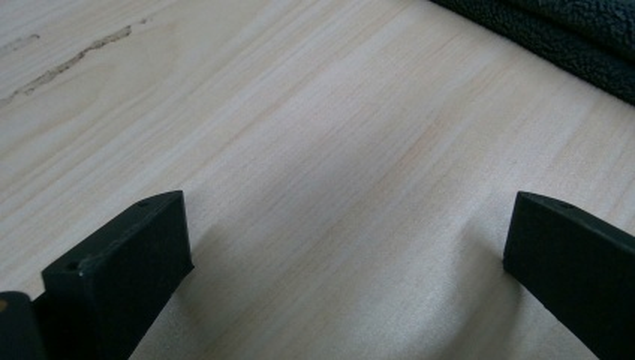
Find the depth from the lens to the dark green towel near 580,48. 12.6 cm
